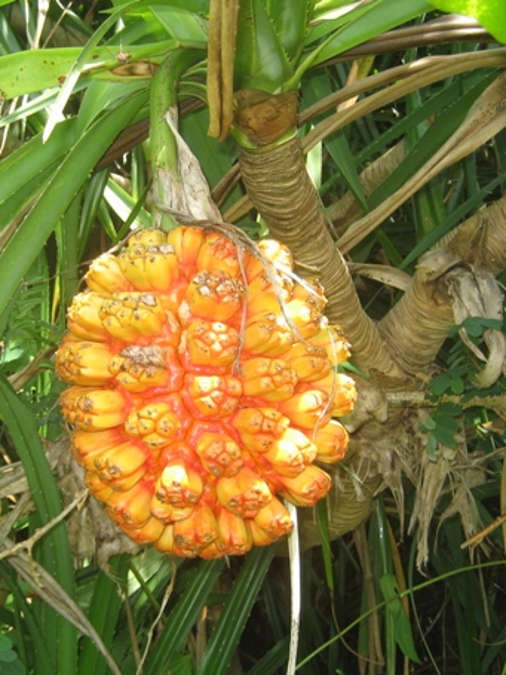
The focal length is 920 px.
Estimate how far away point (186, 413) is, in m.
0.759
